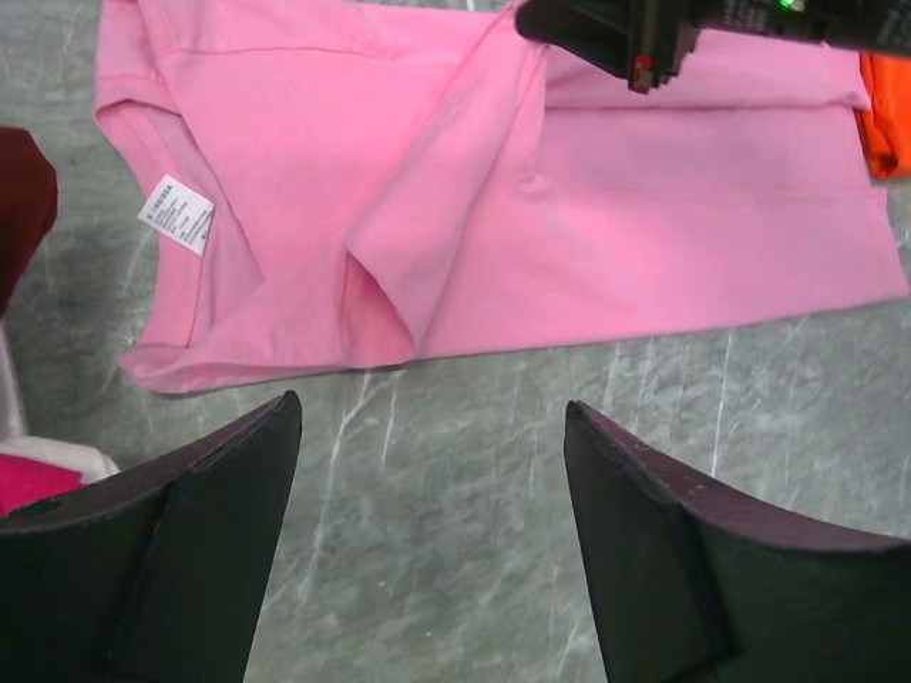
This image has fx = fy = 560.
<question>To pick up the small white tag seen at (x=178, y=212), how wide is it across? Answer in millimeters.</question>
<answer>38 mm</answer>
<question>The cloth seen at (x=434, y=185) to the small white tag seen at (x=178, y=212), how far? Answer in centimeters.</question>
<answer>14.9 cm</answer>
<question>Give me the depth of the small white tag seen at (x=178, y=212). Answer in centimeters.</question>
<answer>32.0 cm</answer>
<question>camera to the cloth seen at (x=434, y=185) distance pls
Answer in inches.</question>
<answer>12.6 in</answer>
